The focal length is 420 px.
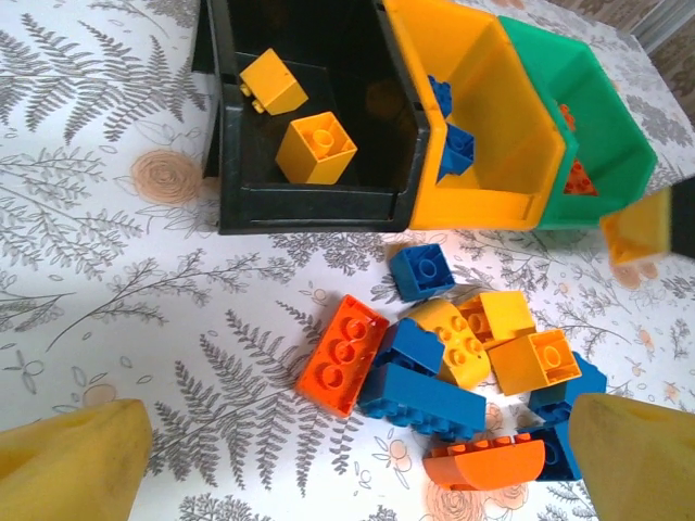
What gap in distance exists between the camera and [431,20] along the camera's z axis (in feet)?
1.091

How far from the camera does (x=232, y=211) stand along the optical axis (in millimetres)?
219

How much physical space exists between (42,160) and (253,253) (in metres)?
0.124

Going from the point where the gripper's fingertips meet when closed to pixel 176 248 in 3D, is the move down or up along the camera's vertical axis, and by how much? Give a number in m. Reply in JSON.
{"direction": "up", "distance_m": 0.042}

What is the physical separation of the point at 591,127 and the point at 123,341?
16.81 inches

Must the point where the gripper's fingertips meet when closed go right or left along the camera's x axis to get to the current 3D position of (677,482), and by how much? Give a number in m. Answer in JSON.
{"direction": "right", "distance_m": 0.048}

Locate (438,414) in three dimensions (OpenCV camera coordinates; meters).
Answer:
(0.046, 0.081, 0.223)

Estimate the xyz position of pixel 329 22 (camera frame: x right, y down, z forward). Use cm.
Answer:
(-1.6, -18.0, 31.6)

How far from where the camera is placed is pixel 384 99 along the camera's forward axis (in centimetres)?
27.7

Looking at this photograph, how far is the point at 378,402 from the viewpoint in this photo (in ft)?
0.735

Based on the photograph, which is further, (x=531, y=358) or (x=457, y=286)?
(x=457, y=286)

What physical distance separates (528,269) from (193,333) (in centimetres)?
26.5

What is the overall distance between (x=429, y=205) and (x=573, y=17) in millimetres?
588

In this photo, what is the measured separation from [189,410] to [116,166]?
0.146 metres

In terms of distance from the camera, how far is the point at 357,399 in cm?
23.8

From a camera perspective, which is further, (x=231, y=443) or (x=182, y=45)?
(x=182, y=45)

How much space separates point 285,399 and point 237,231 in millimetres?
94

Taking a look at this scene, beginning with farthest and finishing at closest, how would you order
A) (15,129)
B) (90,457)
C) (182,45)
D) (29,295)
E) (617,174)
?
1. (617,174)
2. (182,45)
3. (15,129)
4. (29,295)
5. (90,457)

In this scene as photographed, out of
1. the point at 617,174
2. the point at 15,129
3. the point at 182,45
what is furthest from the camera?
the point at 617,174

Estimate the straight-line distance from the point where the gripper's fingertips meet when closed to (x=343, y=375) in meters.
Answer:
0.141

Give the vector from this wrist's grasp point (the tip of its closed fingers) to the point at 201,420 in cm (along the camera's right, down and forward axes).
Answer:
(-7.5, 4.4, 11.2)

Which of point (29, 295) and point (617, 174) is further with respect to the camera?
point (617, 174)

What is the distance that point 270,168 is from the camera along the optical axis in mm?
285

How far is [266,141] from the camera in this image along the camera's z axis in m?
0.294

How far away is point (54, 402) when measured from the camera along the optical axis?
0.185m

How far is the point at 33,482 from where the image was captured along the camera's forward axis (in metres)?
0.062

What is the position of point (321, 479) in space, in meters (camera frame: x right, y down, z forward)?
(-0.015, 0.112, 0.215)
